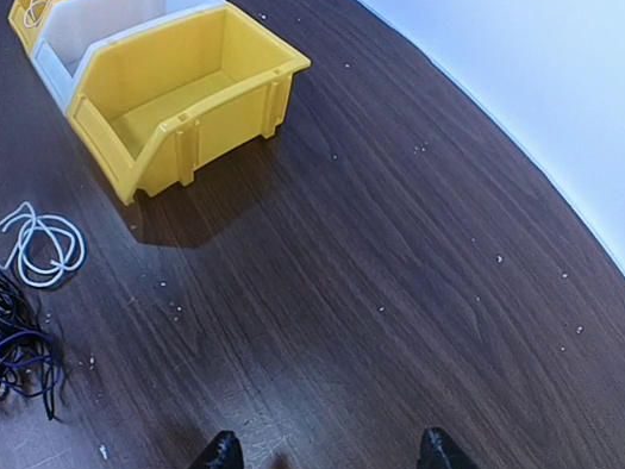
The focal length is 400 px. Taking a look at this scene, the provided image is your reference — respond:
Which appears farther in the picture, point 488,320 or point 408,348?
point 488,320

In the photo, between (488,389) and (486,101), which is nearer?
(488,389)

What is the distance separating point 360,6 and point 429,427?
1.866 ft

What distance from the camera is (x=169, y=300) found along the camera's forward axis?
10.62 inches

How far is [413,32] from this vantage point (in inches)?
21.03

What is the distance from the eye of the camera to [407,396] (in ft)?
0.880

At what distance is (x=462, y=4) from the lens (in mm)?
450

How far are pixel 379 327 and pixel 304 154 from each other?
169 millimetres

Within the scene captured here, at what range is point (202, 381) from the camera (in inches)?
9.72

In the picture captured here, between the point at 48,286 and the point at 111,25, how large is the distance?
0.972 feet

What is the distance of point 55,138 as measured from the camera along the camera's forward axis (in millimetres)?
317

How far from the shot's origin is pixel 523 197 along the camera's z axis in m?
0.403

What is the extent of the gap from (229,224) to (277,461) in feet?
0.583

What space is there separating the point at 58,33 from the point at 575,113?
1.906 ft

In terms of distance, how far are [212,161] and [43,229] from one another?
0.506 ft

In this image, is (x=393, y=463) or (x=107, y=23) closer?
(x=393, y=463)

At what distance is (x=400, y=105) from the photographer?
435 millimetres

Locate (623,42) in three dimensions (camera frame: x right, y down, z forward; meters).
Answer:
(0.329, -0.206, 0.306)

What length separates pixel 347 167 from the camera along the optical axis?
1.203 feet

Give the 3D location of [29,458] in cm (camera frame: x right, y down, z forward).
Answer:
(-18.5, 14.5, 18.9)

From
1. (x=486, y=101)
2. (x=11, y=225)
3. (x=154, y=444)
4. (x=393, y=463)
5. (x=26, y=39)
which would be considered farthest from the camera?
(x=486, y=101)

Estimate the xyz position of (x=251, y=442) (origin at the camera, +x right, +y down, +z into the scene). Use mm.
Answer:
(-39, 132, 233)

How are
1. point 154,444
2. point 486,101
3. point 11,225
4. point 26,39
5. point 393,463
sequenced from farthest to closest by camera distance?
point 486,101, point 26,39, point 11,225, point 393,463, point 154,444
